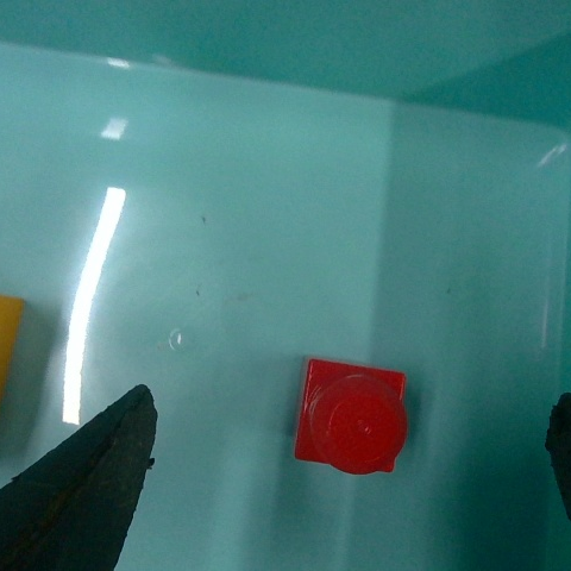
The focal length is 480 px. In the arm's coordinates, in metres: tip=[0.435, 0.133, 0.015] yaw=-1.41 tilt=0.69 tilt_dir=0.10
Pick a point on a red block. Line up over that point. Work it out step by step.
Red block: pixel (352, 416)
Spot straight below the gripper: (332, 397)
Offset right in the image: about 0.005 m
Offset up in the image: about -0.005 m
Image right, in the arm's axes = (cos(yaw), sin(yaw)) = (cos(-1.41), sin(-1.41)) = (0.160, -0.987)
Image up, in the arm's axes = (-sin(yaw), cos(yaw)) = (0.987, 0.160)
Move = offset right * image right + offset up * image up = 0.005 * (0.160, -0.987) + (-0.005) * (0.987, 0.160) = (-0.004, -0.006) m
New position = tip + move = (0.435, 0.133) + (-0.004, -0.006) = (0.431, 0.127) m
Length of the move = sqrt((-0.004)^2 + (-0.006)^2) = 0.007 m
Lined up to begin with (within 0.02 m)? 0.007 < 0.02, so yes
